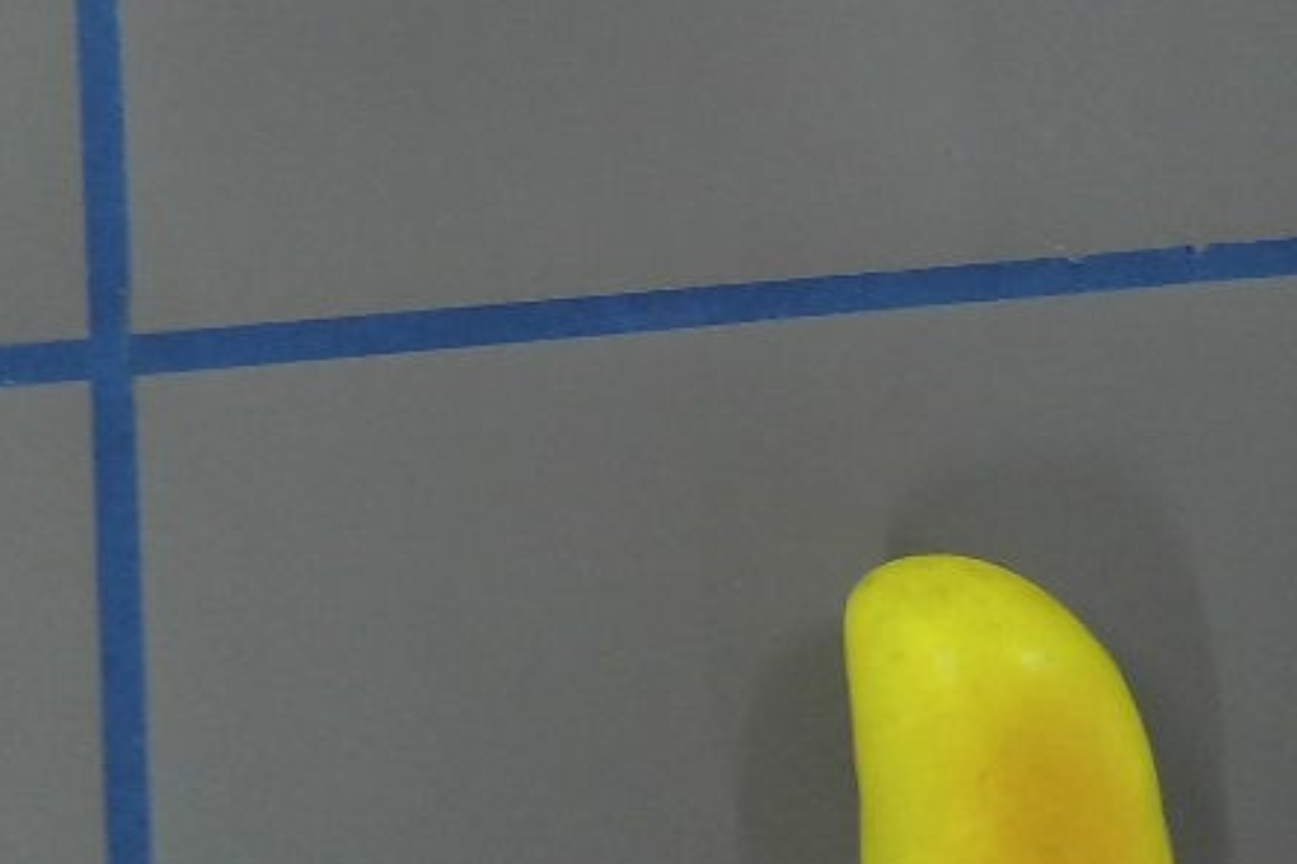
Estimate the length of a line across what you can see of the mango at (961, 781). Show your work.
True size ≈ 6.3 cm
Endpoints: (858, 789), (1153, 769)
Size in the image = sqrt((1153 - 858)^2 + (789 - 769)^2) = 296 px
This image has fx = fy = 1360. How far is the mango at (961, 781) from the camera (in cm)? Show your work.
Distance from the camera = focal length * true size / size in the image = 1360 * 6.3 / 296 = 28.9 cm
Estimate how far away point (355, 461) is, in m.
0.327
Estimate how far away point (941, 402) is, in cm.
34.2
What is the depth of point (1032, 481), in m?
0.343
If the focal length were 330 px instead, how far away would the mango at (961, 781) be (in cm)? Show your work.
Distance from the camera = focal length * true size / size in the image = 330 * 6.3 / 296 = 7.0 cm
